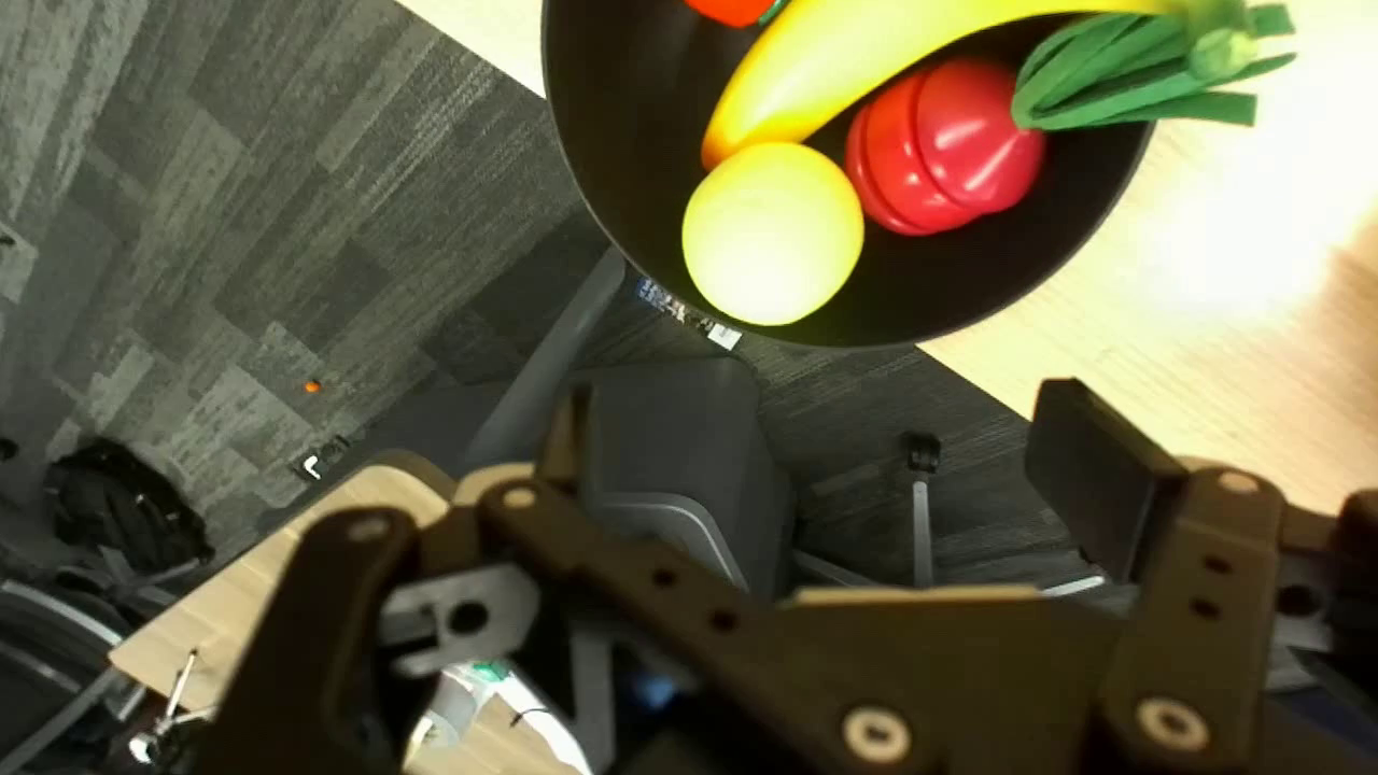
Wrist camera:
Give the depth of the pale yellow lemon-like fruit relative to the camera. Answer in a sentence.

The pale yellow lemon-like fruit sits about 26.0 cm away.

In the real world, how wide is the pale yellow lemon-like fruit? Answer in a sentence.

I'd estimate 6.4 cm.

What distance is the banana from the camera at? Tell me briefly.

Somewhere near 24.4 cm.

